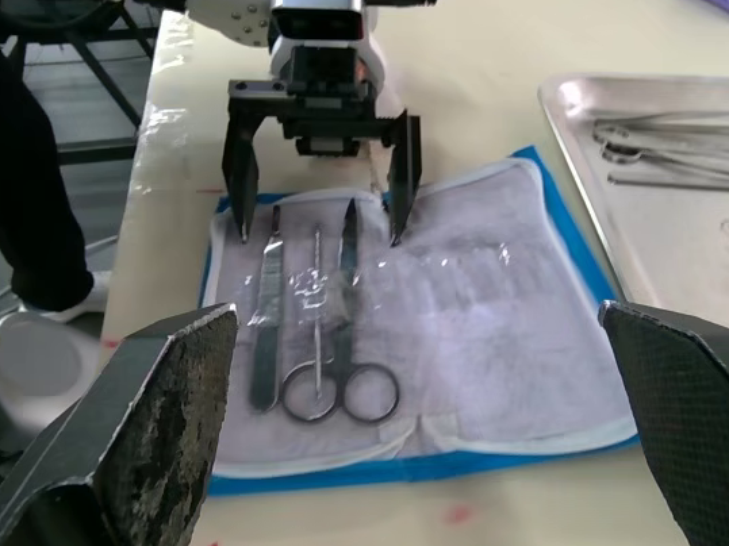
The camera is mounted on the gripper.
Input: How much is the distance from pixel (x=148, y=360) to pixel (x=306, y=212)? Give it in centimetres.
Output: 21.1
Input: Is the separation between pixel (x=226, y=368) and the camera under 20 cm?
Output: yes
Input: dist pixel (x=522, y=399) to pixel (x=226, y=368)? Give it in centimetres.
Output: 13.8
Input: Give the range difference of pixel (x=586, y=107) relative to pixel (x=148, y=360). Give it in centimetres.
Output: 30.4
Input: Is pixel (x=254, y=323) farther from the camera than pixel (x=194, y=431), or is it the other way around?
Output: pixel (x=254, y=323)
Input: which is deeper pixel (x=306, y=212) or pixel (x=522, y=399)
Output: pixel (x=306, y=212)
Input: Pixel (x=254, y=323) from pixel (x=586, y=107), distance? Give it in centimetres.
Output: 28.7
